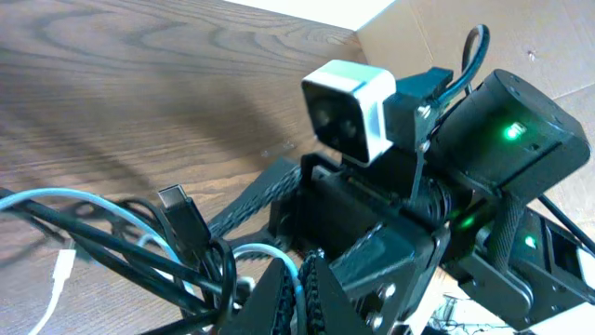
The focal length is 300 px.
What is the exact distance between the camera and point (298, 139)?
0.598m

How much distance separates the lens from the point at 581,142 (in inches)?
6.17

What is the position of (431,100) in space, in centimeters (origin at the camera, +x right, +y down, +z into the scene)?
(6.3, -3.2, 14.3)

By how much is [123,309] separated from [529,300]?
362 mm

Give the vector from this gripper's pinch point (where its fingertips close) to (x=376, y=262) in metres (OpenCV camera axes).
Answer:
(0.034, 0.007, 0.034)

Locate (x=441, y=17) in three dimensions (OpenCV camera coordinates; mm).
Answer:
(364, -390, 772)

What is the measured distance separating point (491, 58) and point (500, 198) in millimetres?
700

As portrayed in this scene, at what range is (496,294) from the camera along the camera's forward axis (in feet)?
0.640

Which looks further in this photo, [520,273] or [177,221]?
[520,273]

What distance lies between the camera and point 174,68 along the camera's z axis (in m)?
0.450

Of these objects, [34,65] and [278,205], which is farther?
[34,65]

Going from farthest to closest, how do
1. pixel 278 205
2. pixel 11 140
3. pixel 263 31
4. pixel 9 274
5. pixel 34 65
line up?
pixel 263 31, pixel 34 65, pixel 11 140, pixel 9 274, pixel 278 205

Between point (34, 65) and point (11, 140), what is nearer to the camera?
point (11, 140)

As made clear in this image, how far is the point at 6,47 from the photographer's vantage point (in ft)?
1.041

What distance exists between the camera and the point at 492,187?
18.7cm

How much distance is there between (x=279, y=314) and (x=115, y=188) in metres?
0.347

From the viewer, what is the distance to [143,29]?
435mm

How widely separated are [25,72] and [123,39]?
0.411 feet

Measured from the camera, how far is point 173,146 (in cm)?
41.2

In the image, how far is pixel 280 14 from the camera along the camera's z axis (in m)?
0.689

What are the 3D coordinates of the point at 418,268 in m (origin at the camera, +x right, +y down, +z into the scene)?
(0.053, 0.045, 0.135)

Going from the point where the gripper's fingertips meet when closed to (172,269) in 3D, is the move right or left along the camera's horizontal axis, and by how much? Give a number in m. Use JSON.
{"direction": "left", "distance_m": 0.053}

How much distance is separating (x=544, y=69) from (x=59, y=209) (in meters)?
0.914

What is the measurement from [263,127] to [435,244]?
1.418ft

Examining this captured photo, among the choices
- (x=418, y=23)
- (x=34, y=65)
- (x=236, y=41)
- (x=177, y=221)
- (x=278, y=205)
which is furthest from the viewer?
(x=418, y=23)

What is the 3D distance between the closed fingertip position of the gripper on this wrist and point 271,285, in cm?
2.4

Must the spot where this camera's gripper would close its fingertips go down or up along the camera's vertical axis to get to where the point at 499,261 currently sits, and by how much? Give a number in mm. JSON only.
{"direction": "down", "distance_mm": 24}
